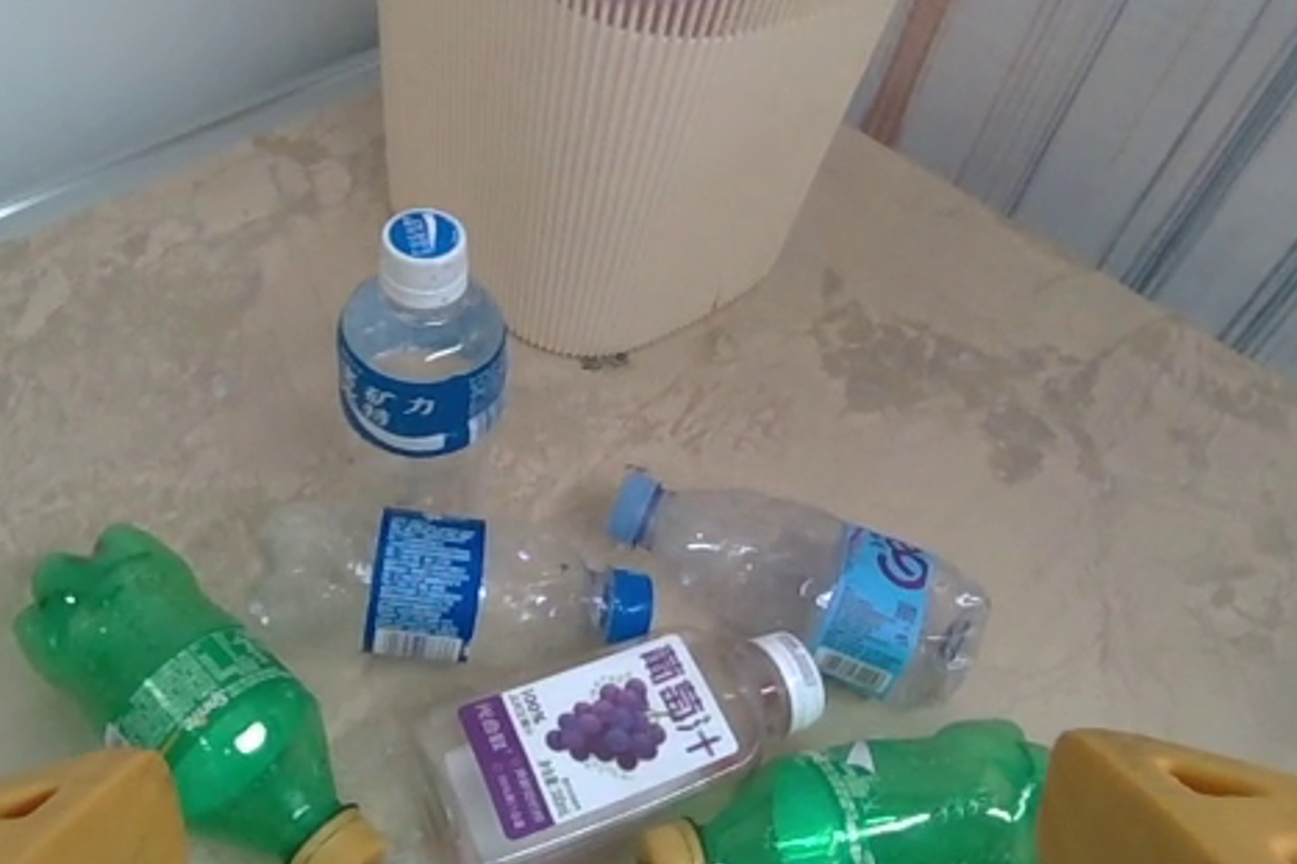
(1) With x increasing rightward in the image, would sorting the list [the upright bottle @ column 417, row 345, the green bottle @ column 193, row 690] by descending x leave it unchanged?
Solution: Yes
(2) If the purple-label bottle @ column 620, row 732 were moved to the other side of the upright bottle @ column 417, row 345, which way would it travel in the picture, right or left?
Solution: Left
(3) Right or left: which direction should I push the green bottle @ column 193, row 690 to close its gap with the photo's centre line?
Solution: Right
